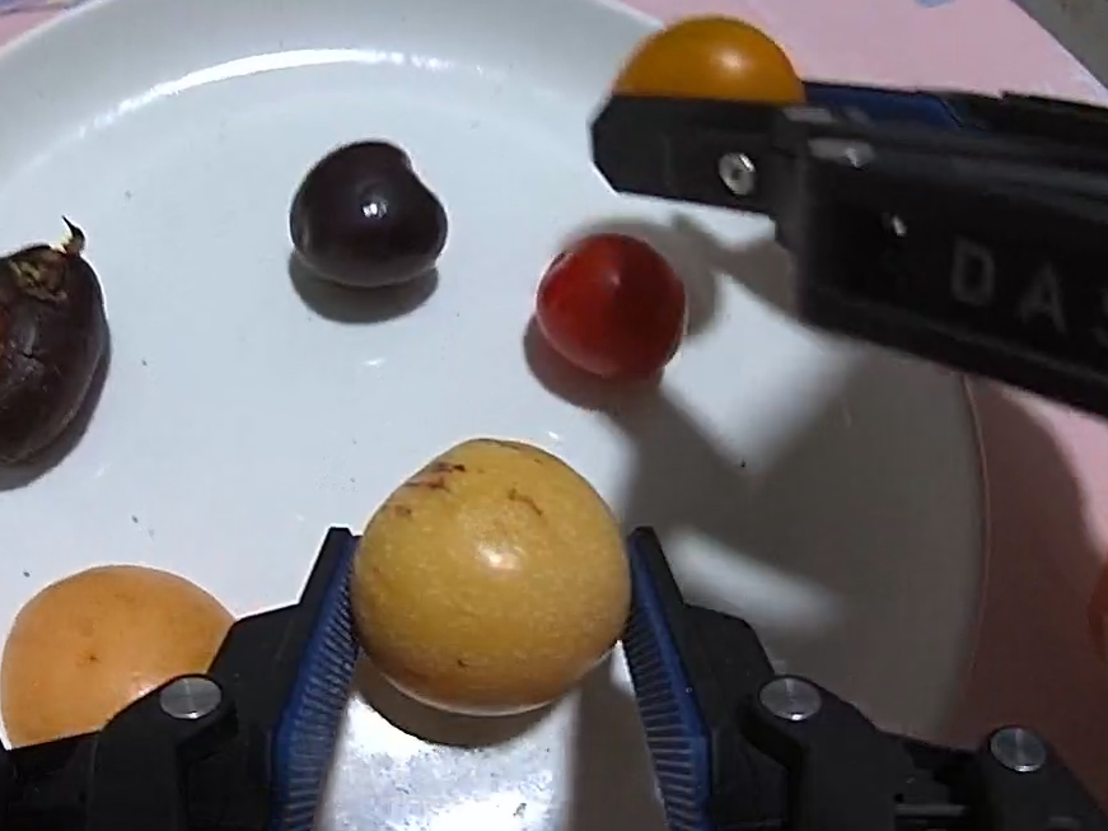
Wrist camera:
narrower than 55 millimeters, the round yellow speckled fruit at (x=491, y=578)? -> yes
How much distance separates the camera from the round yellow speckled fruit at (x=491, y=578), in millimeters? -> 98 millimeters
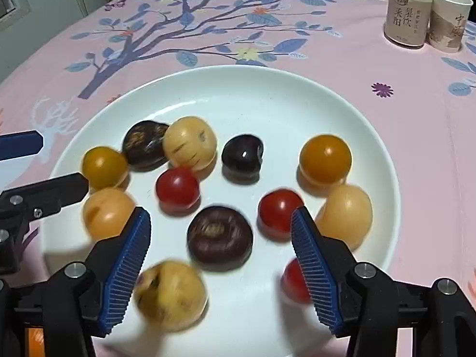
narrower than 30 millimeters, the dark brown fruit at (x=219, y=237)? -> no
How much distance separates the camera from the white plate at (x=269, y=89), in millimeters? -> 271 millimeters
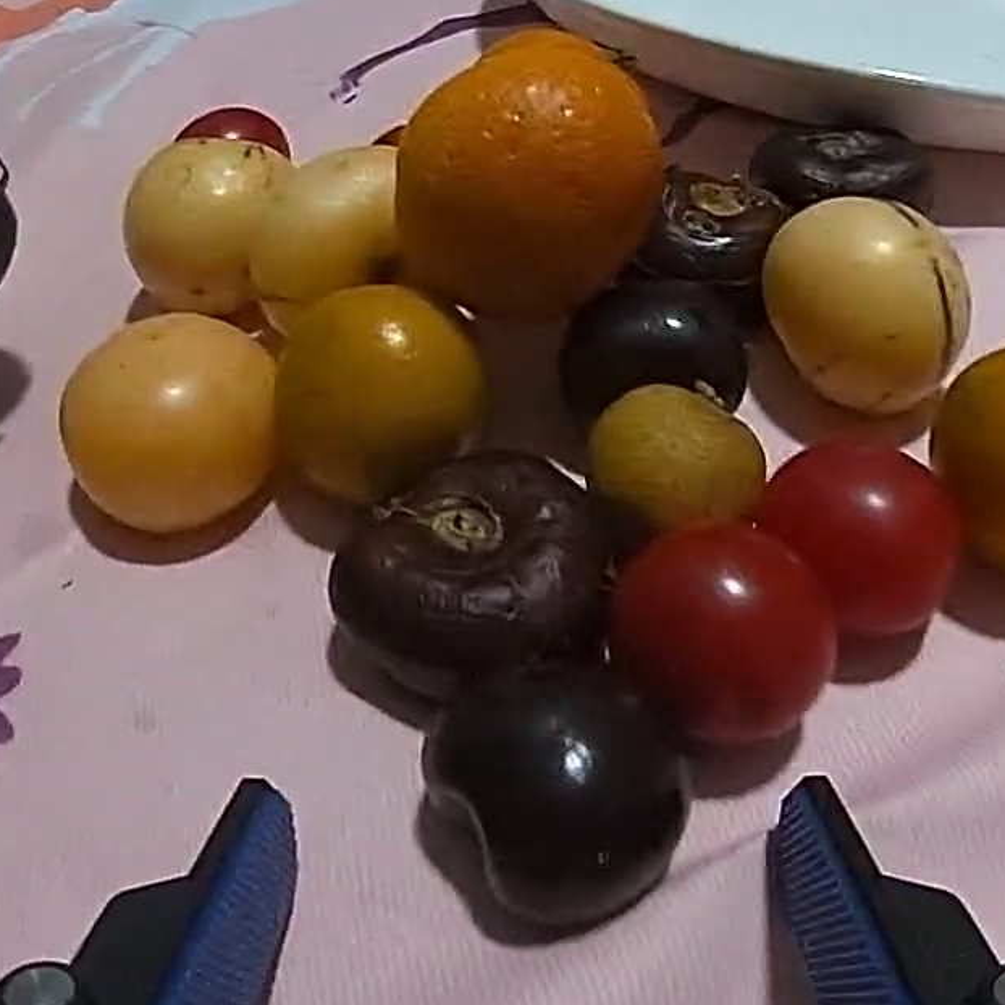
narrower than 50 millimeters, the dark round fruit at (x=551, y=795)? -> yes
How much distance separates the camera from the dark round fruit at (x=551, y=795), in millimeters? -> 110 millimeters
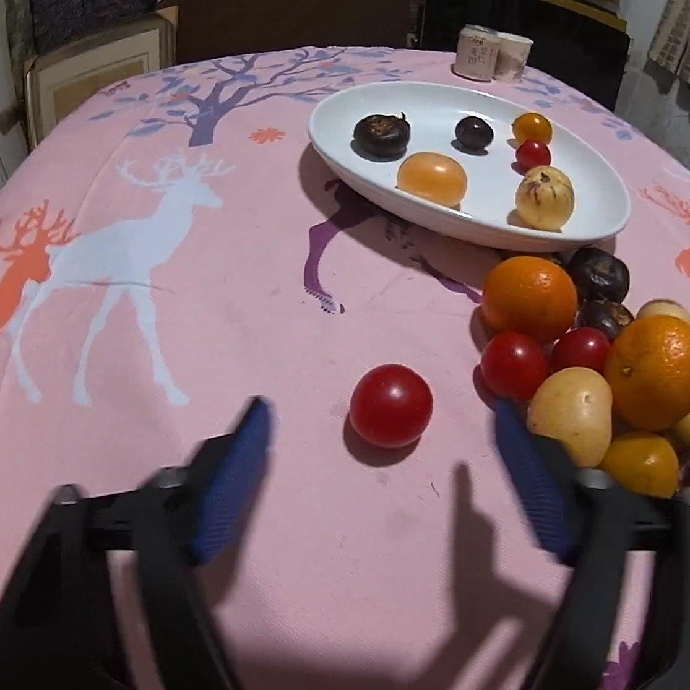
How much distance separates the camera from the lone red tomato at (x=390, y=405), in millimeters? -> 127 millimeters
